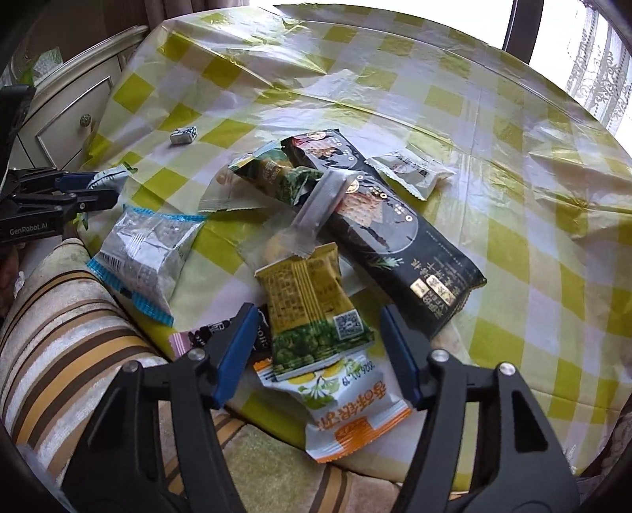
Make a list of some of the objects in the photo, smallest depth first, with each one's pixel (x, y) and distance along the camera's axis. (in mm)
- orange white snack packet: [350, 404]; 94 mm
- green yellow snack packet: [314, 324]; 111 mm
- black snack bag: [200, 337]; 112 mm
- clear plastic wrapper: [143, 257]; 127 mm
- black snack bag: [429, 279]; 128 mm
- clear plastic wrapper: [320, 186]; 147 mm
- green yellow snack packet: [268, 169]; 169 mm
- clear plastic wrapper: [419, 175]; 196 mm
- small wrapped candy: [187, 135]; 245 mm

